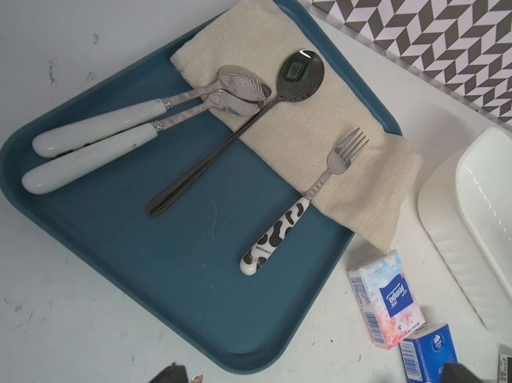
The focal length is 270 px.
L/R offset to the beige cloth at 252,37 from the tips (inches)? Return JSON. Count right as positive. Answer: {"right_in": -1.8}
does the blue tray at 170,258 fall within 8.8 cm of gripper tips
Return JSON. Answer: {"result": false}
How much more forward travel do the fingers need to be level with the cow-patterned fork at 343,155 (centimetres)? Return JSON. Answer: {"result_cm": 22.1}
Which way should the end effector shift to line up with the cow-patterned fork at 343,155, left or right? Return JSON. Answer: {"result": "right"}
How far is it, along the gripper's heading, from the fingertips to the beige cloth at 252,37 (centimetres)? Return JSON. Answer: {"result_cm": 26.5}
